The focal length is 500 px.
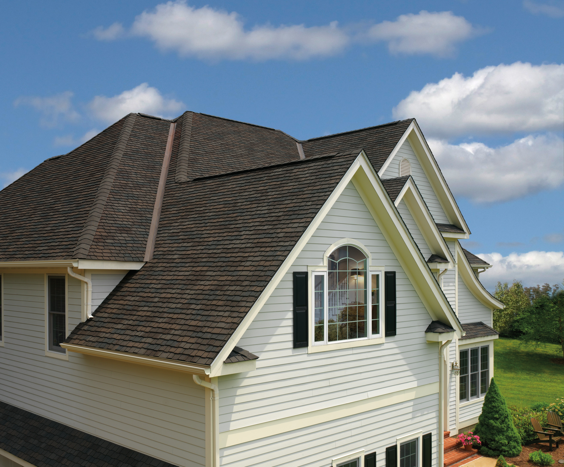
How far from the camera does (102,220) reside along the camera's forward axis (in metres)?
11.8

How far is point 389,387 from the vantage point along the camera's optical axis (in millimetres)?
11141

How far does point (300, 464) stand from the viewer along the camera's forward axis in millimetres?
9195

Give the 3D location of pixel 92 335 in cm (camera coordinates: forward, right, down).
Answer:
(983, -377, 202)

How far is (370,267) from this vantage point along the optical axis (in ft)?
35.2

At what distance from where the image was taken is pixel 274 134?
850 inches

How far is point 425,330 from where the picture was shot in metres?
12.2

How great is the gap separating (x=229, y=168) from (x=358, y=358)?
8098mm

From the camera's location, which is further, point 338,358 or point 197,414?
point 338,358

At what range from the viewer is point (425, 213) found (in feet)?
45.1

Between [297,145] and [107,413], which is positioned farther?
[297,145]

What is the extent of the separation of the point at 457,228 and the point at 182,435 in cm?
1339

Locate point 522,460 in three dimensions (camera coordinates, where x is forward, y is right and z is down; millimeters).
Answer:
(15797, 7669, 7224)

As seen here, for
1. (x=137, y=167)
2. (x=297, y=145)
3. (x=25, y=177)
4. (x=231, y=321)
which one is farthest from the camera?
(x=297, y=145)

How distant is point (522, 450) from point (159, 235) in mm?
14144

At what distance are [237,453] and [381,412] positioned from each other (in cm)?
409

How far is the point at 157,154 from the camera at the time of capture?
51.3ft

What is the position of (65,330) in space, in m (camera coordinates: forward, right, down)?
(11.28, -4.93, 2.21)

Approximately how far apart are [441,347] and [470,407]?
710 cm

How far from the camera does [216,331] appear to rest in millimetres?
7758

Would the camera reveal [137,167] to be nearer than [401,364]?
No

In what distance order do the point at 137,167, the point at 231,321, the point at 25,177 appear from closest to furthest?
1. the point at 231,321
2. the point at 137,167
3. the point at 25,177

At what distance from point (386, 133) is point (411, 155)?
1173 millimetres
